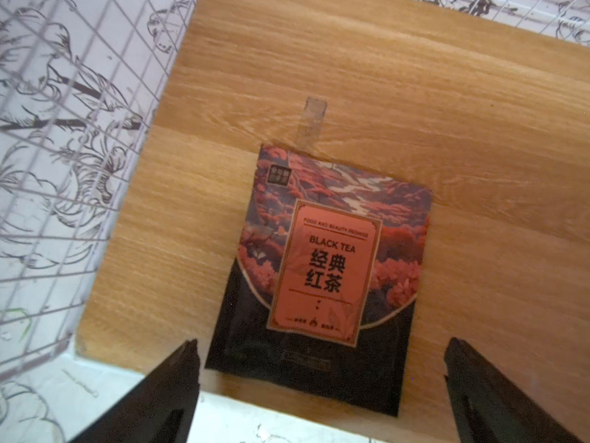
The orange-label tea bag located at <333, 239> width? That'd be about 37 millimeters.
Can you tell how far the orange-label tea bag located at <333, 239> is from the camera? The depth is 111 millimeters.
